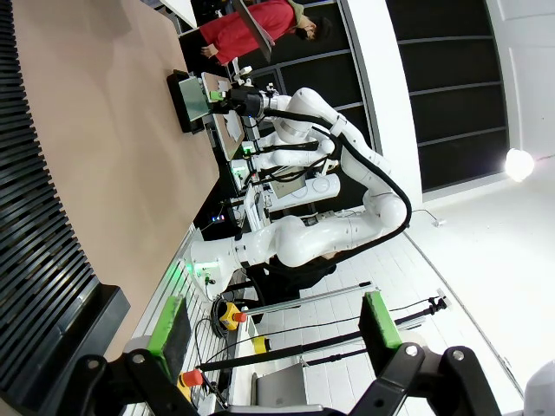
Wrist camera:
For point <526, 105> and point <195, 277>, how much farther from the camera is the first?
Roughly 2.99 meters farther from the camera.
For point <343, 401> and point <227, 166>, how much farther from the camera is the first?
Roughly 0.32 meters farther from the camera.
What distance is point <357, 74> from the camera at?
About 4.48 meters.
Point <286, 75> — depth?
Close to 4.51 meters.
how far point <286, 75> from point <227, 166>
3.13 meters
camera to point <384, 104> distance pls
Maybe 4.53 meters.
